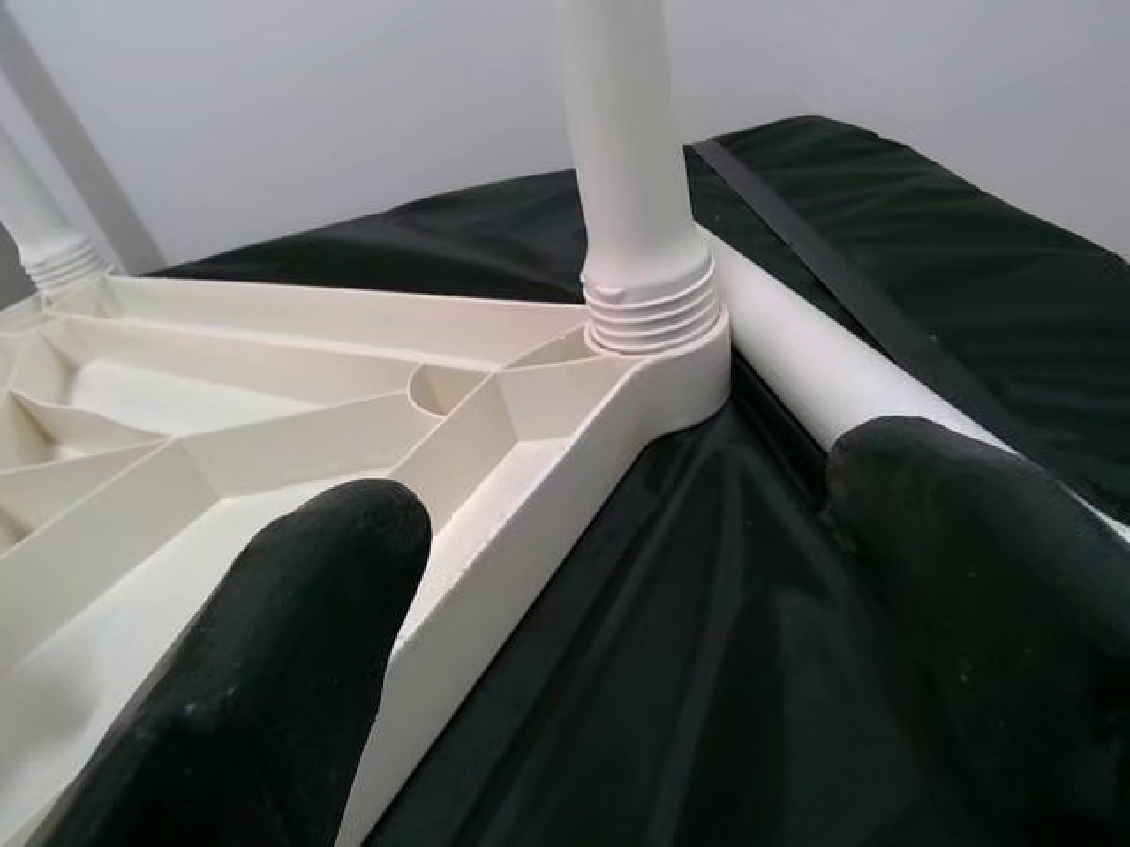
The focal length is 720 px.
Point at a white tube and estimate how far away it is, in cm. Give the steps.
Location: (648, 290)
Edge pixels: (578, 179), (683, 167)
Apparent span = sqrt((683 - 578)^2 + (179 - 167)^2) = 106 px
True span ≈ 3.0 cm
Distance = focal length * true span / apparent span = 720 * 3.0 / 106 = 20.4 cm
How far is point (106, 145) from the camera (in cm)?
53.4
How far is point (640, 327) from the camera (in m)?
0.209
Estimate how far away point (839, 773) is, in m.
0.130
